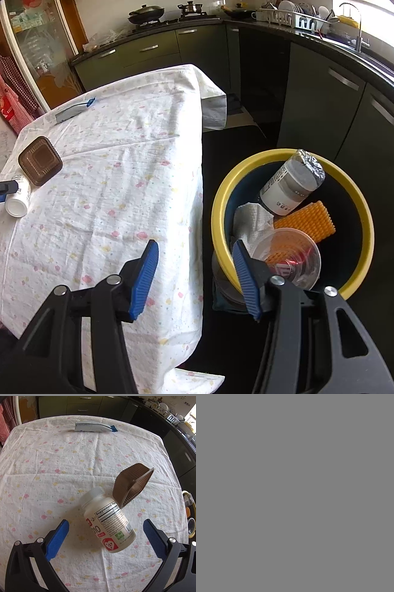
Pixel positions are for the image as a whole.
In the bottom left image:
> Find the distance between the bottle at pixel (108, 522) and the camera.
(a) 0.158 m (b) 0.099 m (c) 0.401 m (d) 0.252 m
b
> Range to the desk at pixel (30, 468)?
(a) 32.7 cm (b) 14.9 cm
b
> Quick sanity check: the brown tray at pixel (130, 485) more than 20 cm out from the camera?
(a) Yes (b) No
b
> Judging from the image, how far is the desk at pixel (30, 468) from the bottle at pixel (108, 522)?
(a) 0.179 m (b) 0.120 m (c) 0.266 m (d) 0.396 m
a
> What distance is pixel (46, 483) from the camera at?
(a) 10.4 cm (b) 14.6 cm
b
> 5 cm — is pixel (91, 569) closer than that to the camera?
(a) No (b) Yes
a
